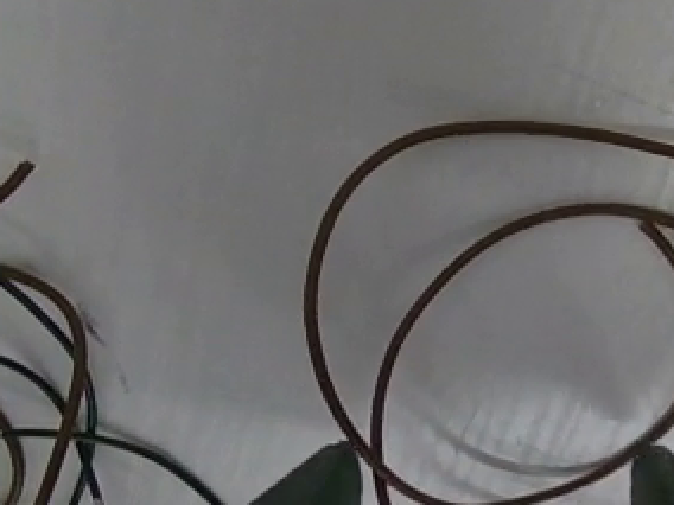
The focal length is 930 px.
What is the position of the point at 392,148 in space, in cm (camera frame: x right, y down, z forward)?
(0.9, -1.5, 14.2)

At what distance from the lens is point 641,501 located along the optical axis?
130 millimetres

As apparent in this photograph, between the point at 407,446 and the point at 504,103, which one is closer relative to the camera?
the point at 504,103

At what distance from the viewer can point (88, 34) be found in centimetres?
14.5

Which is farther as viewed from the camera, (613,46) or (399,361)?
(399,361)

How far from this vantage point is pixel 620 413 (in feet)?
0.499

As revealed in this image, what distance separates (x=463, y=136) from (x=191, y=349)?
0.057 metres

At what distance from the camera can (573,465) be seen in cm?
15.7

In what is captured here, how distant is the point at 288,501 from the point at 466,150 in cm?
5.9

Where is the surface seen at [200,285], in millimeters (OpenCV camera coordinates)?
(-21, 6, 155)

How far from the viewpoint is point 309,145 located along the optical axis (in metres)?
0.145

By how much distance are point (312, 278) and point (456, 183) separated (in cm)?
2.8

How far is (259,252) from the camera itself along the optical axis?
152mm

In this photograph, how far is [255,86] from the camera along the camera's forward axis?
0.471ft

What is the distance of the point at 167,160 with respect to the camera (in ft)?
0.490

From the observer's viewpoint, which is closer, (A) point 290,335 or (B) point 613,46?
(B) point 613,46

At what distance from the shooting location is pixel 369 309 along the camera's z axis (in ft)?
0.500

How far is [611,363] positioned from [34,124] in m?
0.097

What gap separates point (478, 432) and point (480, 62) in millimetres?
62

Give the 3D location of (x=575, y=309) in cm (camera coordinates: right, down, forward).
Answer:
(3.8, 0.9, 14.7)
